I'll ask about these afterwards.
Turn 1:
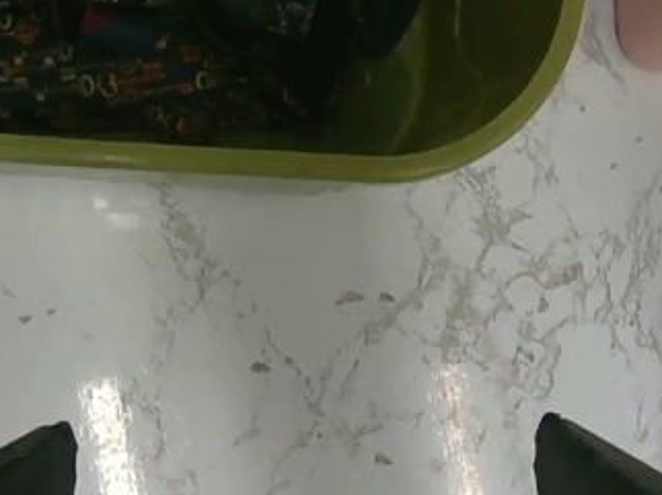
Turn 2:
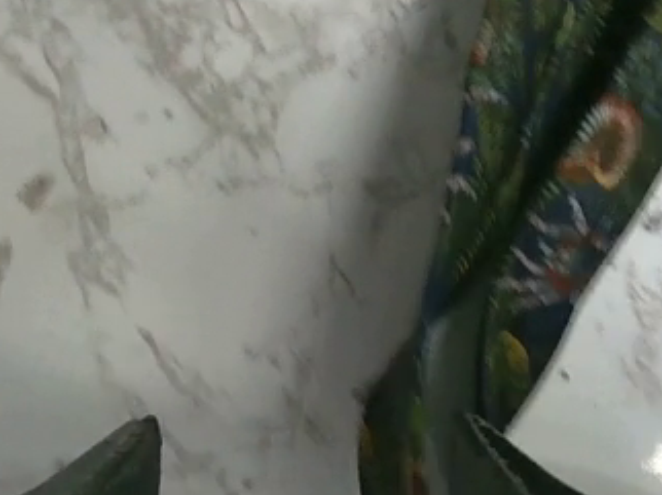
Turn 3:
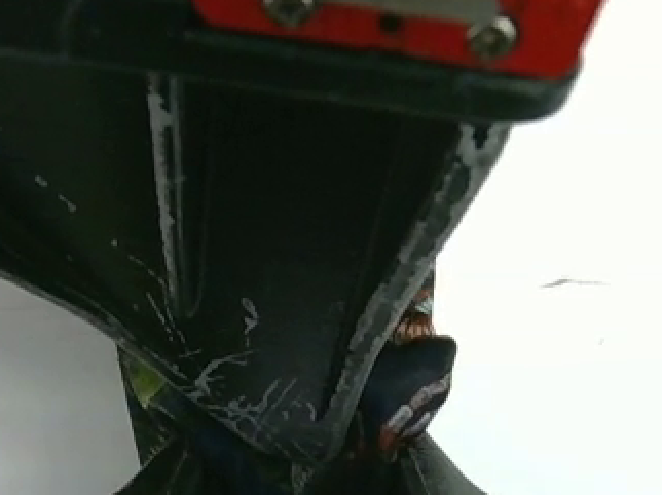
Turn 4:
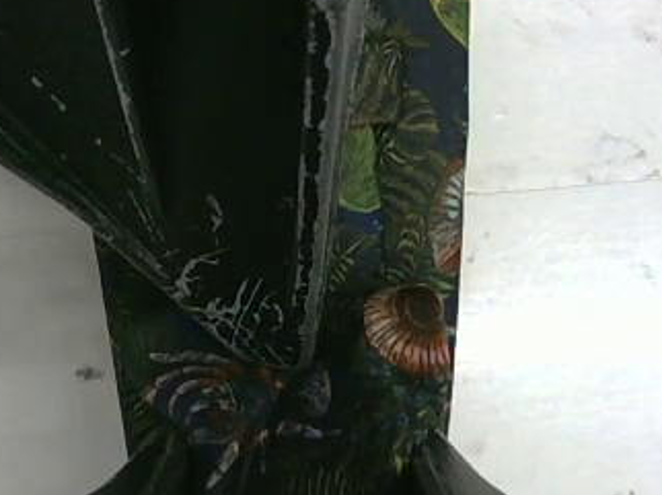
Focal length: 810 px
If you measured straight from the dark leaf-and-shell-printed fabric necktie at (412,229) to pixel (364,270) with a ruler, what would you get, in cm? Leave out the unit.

1.1

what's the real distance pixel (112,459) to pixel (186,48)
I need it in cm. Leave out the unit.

9.2

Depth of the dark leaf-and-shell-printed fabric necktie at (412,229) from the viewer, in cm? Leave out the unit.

13.8

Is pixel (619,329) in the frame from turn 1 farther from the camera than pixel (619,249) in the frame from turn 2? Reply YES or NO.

YES.

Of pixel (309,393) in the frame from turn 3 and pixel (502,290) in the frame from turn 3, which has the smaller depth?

pixel (309,393) in the frame from turn 3

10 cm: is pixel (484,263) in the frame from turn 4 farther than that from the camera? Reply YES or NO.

YES.

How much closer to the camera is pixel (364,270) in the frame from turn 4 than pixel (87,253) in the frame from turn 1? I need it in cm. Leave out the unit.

28.7

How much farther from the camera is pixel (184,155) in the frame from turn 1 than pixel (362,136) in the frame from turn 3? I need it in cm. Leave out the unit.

19.7

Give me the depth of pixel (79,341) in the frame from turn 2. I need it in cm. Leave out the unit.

18.1

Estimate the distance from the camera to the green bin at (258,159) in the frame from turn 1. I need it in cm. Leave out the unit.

27.4

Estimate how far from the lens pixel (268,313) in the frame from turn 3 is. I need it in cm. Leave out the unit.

9.1

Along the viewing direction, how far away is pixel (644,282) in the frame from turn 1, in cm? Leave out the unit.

47.7

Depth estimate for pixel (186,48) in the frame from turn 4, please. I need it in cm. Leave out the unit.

9.1

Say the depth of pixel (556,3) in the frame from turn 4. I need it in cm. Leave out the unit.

14.2

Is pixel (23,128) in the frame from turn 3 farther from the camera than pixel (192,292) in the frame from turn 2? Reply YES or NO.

NO.

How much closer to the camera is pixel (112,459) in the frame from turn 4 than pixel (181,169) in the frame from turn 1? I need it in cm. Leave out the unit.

11.7

